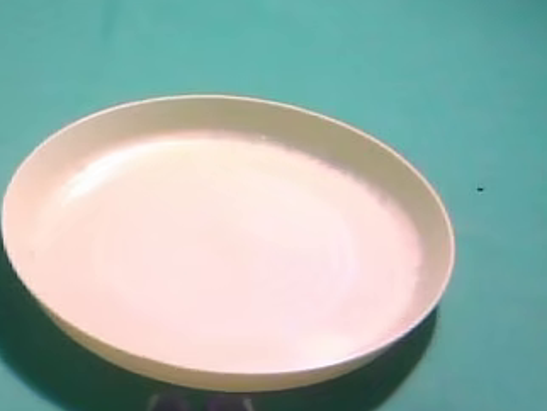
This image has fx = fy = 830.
Query: Work out which of the spot at pixel column 507, row 352 and the spot at pixel column 257, row 160 is closer to the camera.
Result: spot at pixel column 507, row 352
Query: Judging by depth only, is the spot at pixel column 114, row 101 nearer to the viewer than the plate at column 230, row 240?
Result: no
Query: At what distance from the camera does the spot at pixel column 381, row 360 appear (centimeters)? Number only.
Result: 31.6
